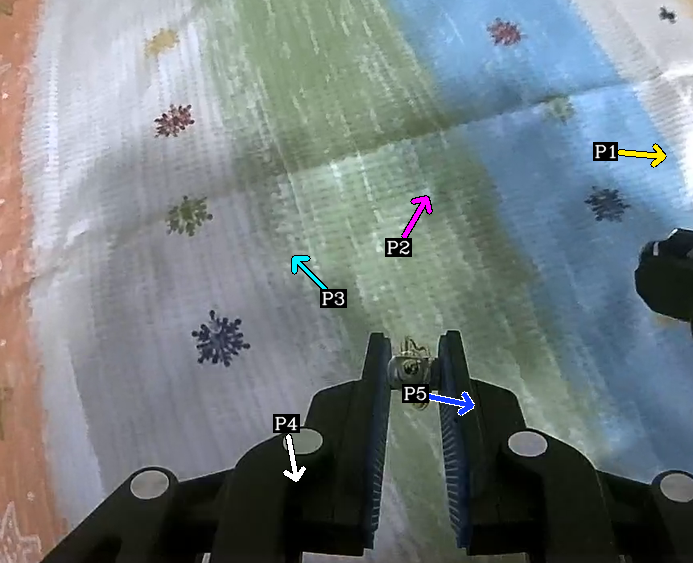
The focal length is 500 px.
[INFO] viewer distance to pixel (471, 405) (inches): 4
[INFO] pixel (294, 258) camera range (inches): 8
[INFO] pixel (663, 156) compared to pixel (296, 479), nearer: pixel (296, 479)
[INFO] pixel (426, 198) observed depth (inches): 9
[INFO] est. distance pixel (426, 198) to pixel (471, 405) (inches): 6
